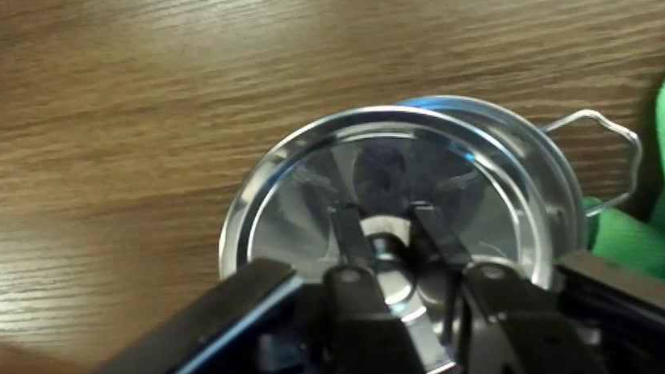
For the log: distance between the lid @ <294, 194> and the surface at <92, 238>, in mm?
I'd say 143mm.
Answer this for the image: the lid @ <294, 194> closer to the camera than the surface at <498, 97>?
Yes
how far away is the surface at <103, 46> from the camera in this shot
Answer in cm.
About 26.4cm.
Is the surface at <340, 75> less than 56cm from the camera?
Yes
